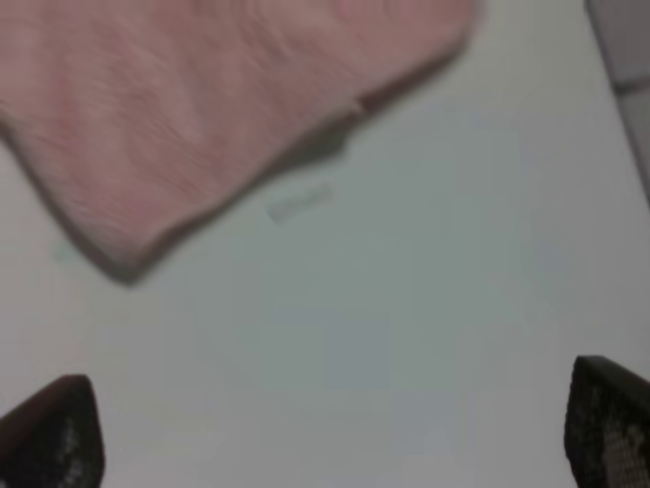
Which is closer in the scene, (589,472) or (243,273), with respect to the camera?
(589,472)

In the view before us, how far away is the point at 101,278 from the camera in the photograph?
0.949 feet

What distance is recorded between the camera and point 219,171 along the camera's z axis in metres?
0.308

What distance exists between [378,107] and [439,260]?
0.331 feet

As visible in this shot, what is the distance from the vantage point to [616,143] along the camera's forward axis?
470 millimetres

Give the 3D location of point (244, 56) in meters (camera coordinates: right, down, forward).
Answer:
(-0.041, -0.093, 0.306)

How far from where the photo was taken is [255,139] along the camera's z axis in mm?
309

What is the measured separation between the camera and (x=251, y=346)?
1.052ft

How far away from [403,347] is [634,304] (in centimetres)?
20.9

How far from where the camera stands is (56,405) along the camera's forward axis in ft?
0.303

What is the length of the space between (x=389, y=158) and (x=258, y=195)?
89 mm

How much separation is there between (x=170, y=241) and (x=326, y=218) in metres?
0.089

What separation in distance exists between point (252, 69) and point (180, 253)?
0.321 ft

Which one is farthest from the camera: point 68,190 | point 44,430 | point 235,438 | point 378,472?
point 378,472

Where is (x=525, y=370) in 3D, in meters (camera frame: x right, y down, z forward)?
(0.131, 0.082, 0.410)

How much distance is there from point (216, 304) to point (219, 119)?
0.303 ft

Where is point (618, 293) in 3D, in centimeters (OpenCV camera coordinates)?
(21.3, 3.4, 45.8)

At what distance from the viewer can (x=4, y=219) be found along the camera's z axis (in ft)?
0.896

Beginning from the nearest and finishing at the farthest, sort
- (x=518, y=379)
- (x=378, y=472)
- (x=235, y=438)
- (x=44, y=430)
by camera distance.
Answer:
1. (x=44, y=430)
2. (x=235, y=438)
3. (x=378, y=472)
4. (x=518, y=379)

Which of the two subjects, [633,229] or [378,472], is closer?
[378,472]

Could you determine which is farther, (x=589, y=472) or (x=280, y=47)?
(x=280, y=47)

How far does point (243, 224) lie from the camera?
0.324 m

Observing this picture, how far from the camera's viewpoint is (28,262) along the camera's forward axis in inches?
10.86
